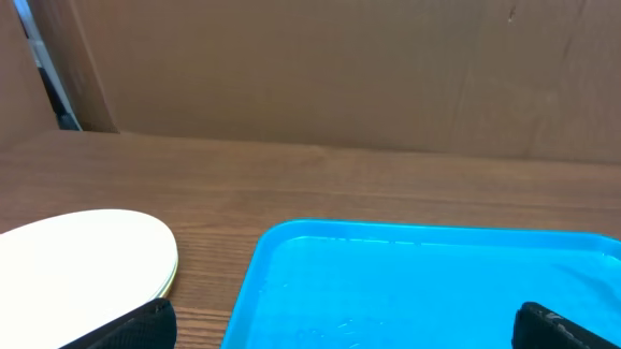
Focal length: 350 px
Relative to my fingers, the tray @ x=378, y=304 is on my right.
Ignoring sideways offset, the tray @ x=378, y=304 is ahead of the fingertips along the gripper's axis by 16 cm.
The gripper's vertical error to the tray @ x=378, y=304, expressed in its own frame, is 15 cm down.
